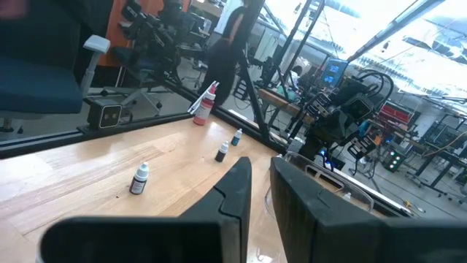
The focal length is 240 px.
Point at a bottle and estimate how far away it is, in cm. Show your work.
Pixel: (140, 179)
Edge pixels: (134, 194), (147, 162)
Size in the image = √((147 - 134)² + (194 - 162)²) = 35 px
Physical size ≈ 4.9 cm
Distance = focal length × physical size / size in the image = 240 × 4.9 / 35 = 33.6 cm
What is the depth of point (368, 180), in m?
3.94
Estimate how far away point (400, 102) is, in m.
4.52
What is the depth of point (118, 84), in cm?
281.6
